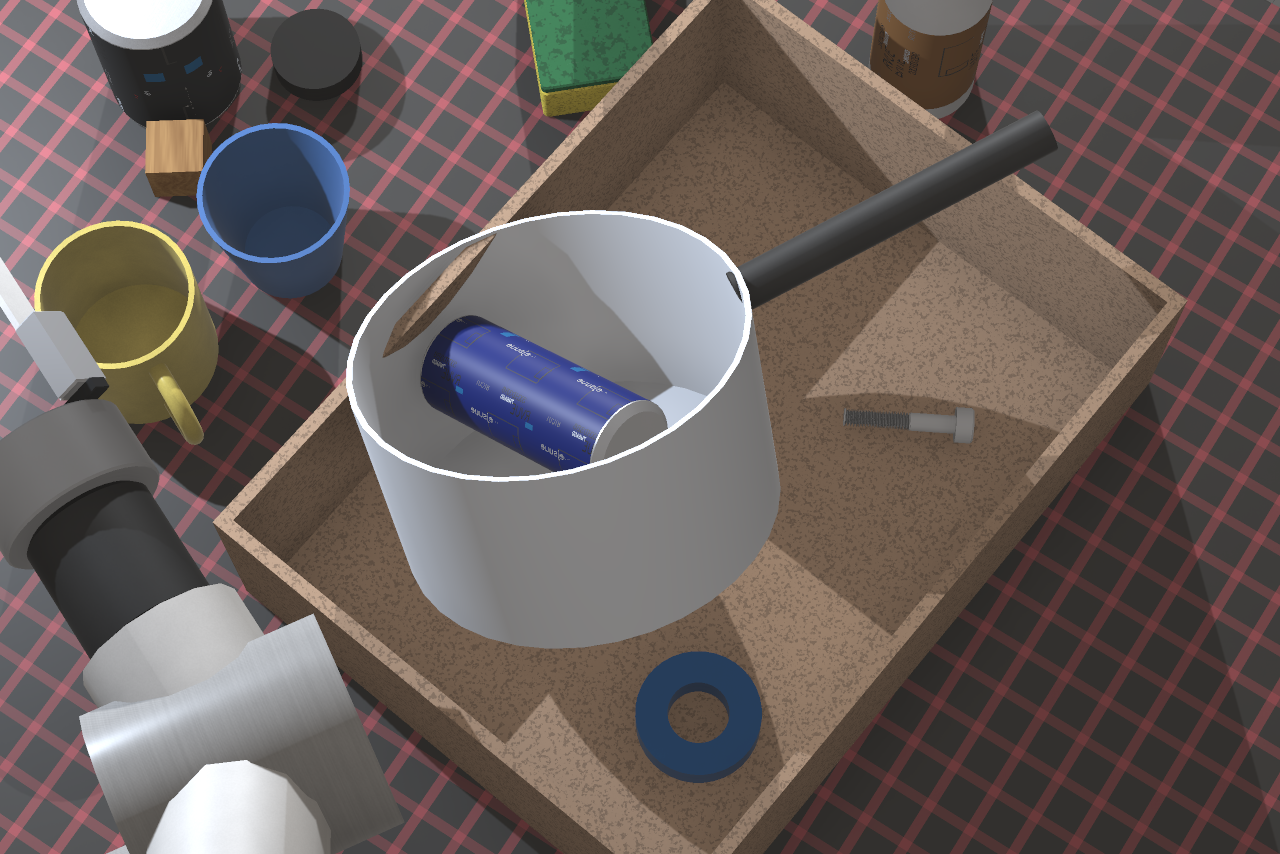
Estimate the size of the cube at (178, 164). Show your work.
Real size ≈ 4.2 cm
Edges: (178, 120), (178, 195)
Size in the image = 195 − 120 = 75 px
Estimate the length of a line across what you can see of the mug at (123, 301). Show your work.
Real size ≈ 11.2 cm
Edges: (74, 233), (194, 400)
Size in the image = √((194 − 74)² + (400 − 233)²) = 206 px
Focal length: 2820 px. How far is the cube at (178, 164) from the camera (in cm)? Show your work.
Depth = focal length × real size / size in the image = 2820 × 4.2 / 75 = 157.9 cm
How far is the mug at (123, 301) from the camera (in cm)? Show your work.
Depth = focal length × real size / size in the image = 2820 × 11.2 / 206 = 153.3 cm
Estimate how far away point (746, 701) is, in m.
1.453
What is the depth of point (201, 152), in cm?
154.9
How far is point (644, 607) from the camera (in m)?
1.352
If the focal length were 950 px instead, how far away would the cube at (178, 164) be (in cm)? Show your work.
Depth = focal length × real size / size in the image = 950 × 4.2 / 75 = 53.2 cm
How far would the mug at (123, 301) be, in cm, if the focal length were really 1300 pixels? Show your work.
Depth = focal length × real size / size in the image = 1300 × 11.2 / 206 = 70.7 cm
